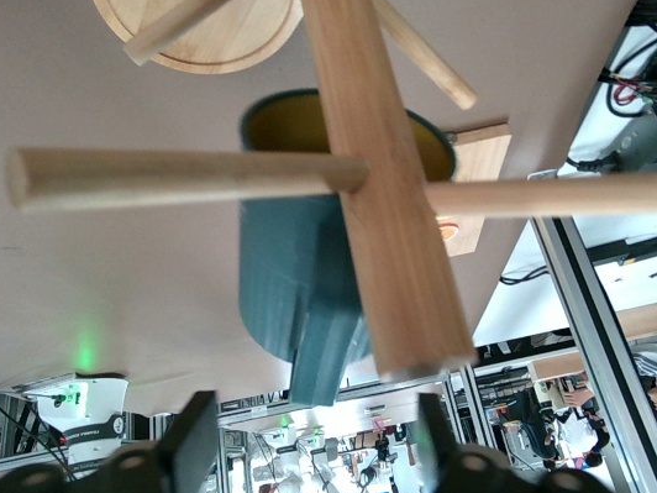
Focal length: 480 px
Distance of the cup located at (299, 274) from the lens? Reply in plain English. In camera coordinates, the cup located at (299, 274) has a depth of 152mm.
From the camera's point of view, which is nearer: the spot at pixel (167, 340) or the spot at pixel (145, 455)? Reply in plain English. Between the spot at pixel (167, 340) and the spot at pixel (145, 455), the one closer to the camera is the spot at pixel (145, 455).
Please compare the spot at pixel (651, 117) and the spot at pixel (279, 162) and say which is nearer to the camera. Reply in plain English. Between the spot at pixel (651, 117) and the spot at pixel (279, 162), the lens is nearest to the spot at pixel (279, 162).
I'd like to know which is nearer the camera: the spot at pixel (122, 308) or the post located at (368, 183). Reply in plain English. Looking at the spot at pixel (122, 308) and the post located at (368, 183), what sits nearer the lens is the post located at (368, 183).
how far away is the spot at pixel (518, 268) from the camera in this shot
Reply in plain English. Along the camera's viewing axis, the spot at pixel (518, 268) is 996mm out.
What's the camera depth reading for the spot at pixel (520, 234)? Reply in plain English. The image puts the spot at pixel (520, 234) at a depth of 814mm.
